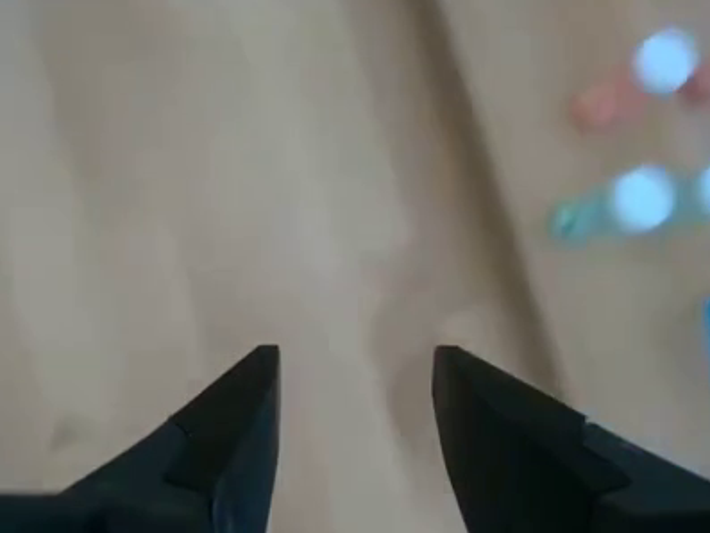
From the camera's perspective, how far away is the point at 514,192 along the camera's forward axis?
0.329 metres

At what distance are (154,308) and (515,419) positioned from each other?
11.37 inches

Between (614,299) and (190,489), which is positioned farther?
(614,299)

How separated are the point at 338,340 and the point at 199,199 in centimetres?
11.8

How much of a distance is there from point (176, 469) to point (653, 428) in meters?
0.330

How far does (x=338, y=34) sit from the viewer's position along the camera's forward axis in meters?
0.367

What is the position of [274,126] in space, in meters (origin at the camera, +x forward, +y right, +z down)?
(0.354, -0.049, -0.085)

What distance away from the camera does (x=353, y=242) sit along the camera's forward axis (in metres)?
0.356

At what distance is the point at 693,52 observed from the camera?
35.6cm

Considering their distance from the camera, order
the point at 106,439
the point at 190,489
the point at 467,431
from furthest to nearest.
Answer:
the point at 106,439, the point at 467,431, the point at 190,489

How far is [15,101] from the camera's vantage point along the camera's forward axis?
0.327 meters

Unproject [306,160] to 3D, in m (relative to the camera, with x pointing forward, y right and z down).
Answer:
(0.355, -0.030, -0.064)

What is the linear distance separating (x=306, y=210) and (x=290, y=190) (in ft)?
0.050

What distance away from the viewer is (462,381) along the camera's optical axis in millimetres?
91

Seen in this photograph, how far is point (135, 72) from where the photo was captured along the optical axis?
0.342 m

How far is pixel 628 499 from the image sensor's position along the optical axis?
0.191ft

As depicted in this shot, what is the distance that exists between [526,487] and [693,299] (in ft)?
1.030

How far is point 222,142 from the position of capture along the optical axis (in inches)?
13.68

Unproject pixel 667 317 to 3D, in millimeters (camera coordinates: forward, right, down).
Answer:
(337, 170, 28)

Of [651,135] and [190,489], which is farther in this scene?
[651,135]

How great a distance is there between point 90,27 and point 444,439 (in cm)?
34.3

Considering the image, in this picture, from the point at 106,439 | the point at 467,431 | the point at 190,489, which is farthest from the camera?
the point at 106,439
